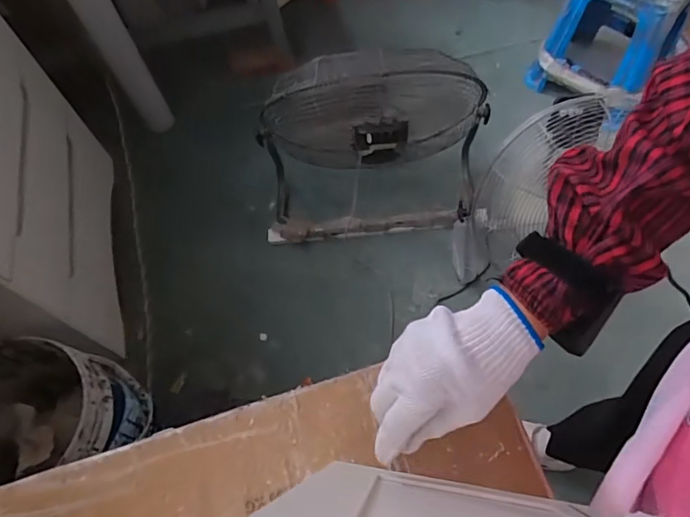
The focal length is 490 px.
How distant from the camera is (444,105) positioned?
1.221 meters

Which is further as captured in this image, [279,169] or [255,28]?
[255,28]

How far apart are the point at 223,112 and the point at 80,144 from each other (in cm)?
56.2

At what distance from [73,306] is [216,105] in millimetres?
878

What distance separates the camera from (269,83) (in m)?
1.737

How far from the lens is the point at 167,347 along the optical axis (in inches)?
48.22

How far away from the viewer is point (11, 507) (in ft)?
1.421

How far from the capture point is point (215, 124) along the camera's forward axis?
5.701 ft

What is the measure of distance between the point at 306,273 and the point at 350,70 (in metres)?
0.569

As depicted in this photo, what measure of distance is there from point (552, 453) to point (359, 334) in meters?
0.546

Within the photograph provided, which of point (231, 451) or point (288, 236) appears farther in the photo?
point (288, 236)

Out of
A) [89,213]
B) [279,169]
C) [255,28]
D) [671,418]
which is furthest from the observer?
[255,28]

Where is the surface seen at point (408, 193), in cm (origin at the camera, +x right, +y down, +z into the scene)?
(20.5, -20.7, 154.9)

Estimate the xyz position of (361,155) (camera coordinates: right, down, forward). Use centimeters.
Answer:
(4.1, -25.1, 119.1)

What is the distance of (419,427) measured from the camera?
1.159 ft

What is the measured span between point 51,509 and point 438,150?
118.5 cm

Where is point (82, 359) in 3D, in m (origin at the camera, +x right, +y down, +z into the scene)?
(-0.462, 0.178, 0.914)

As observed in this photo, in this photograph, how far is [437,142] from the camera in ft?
4.394

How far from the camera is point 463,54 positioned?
1880mm

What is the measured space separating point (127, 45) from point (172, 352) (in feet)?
2.641

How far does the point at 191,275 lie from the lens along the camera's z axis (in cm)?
131.6

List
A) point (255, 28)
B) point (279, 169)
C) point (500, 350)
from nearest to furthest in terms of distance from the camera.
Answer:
point (500, 350) < point (279, 169) < point (255, 28)
